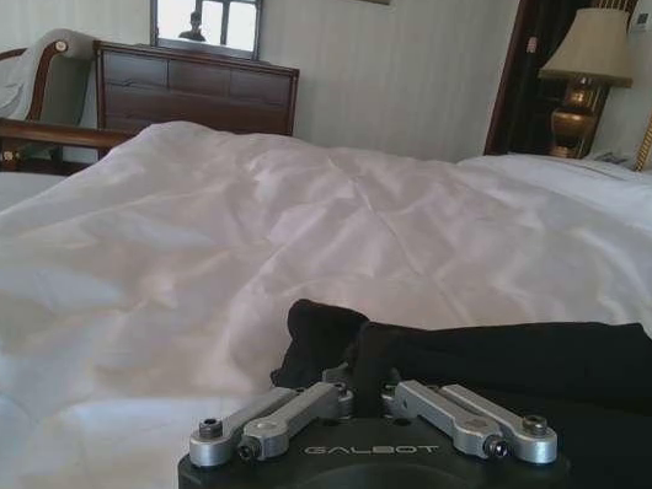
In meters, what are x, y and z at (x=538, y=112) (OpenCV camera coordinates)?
(1.559, -0.970, 3.581)

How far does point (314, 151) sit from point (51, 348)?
1.062 meters

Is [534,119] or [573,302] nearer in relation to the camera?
[573,302]

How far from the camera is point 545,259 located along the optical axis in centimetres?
67.8

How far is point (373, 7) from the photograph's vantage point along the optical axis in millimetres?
3411

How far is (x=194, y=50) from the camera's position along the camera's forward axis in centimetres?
306.7

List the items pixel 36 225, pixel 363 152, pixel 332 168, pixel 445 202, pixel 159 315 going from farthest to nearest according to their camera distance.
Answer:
pixel 363 152
pixel 332 168
pixel 445 202
pixel 36 225
pixel 159 315

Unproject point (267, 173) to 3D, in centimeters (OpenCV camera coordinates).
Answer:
(-11.7, -14.1, 98.1)

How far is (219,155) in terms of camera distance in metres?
1.188

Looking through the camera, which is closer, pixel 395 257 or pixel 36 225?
pixel 36 225

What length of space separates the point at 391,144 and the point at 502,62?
1.026 meters

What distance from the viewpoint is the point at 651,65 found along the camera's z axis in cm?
234.4

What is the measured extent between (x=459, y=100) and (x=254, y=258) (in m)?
3.531

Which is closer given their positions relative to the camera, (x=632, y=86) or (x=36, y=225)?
(x=36, y=225)

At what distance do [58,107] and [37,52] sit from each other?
13.63 inches

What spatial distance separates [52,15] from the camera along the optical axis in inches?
121.94

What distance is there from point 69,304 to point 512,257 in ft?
1.764

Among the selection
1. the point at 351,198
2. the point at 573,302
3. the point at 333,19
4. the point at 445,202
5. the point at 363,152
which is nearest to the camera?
the point at 573,302

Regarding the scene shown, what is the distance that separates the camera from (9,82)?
2688 mm

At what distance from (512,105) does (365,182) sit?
10.119ft

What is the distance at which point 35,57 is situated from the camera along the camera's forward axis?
251.5 centimetres

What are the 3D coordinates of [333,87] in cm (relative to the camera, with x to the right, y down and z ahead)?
(5.8, -112.4, 353.5)

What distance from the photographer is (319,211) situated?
715 mm
